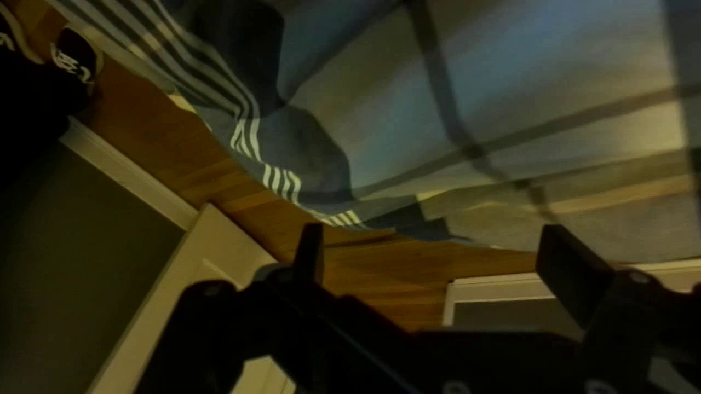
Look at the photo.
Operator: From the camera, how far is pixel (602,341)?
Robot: 8.3 cm.
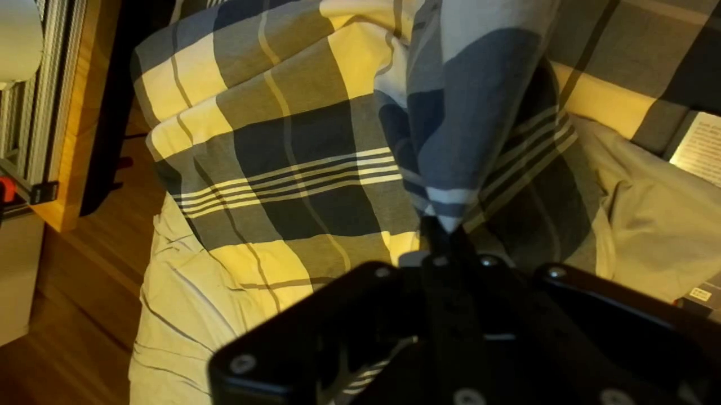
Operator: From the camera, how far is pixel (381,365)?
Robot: 11.9 cm.
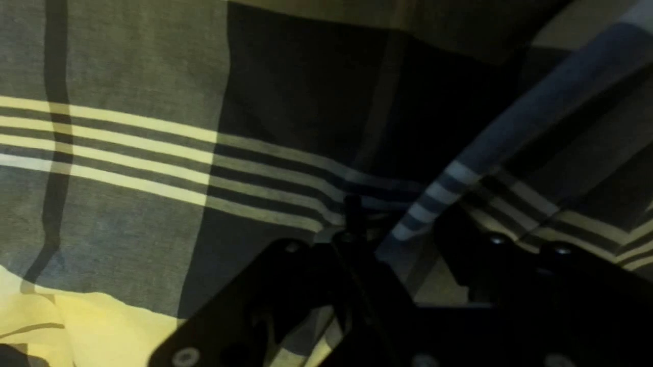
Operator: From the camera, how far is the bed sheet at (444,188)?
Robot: 13.7 cm.
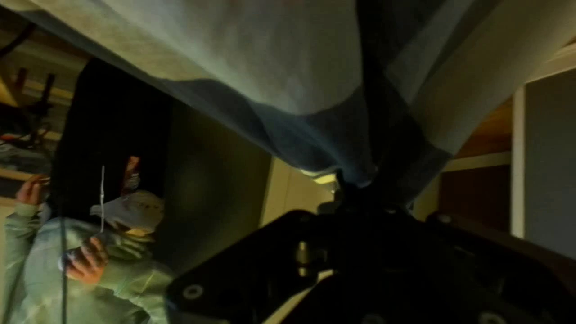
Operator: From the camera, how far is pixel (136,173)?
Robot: 119.2 cm.
